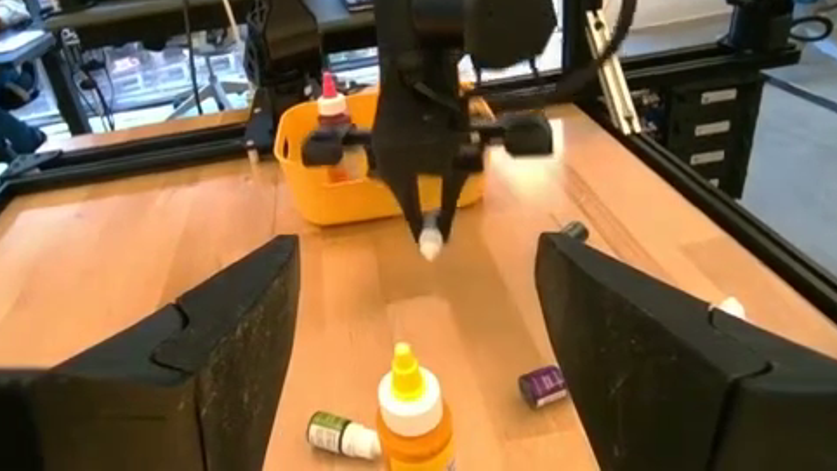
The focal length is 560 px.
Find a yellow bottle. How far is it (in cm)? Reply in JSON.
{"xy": [415, 421], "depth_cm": 23.5}
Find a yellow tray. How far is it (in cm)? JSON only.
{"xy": [332, 202], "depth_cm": 51.1}
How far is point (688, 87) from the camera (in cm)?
70.0
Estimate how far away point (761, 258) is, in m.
0.42
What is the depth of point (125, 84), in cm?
319.6
